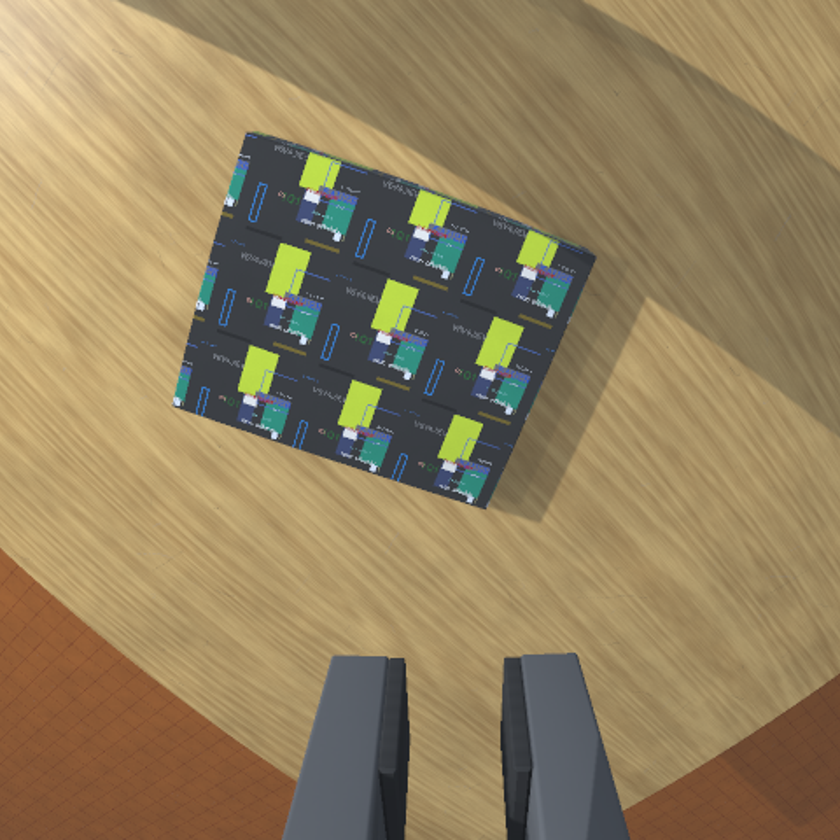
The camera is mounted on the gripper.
Q1. How far forward of the tool tip is the box @ (375,319), along the tool axis (cm)?
A1. ~27.9cm

Q2. Is the box @ (375,319) left or right of the robot hand?
A2. left

Q3. Give the horizontal offset in the image from the fingertips to the point at (76,214). Use cm.
A3. 21.0cm left

Q4. Say whether the arm needs to shift left or right to align with the point at (517,107).
A4. right

Q5. you need to point at the point at (517,107) - up or down in your camera picture?
A5. up

Q6. tcp to the point at (567,294) along the approach axis, how far
Use cm.
A6. ~28.1cm

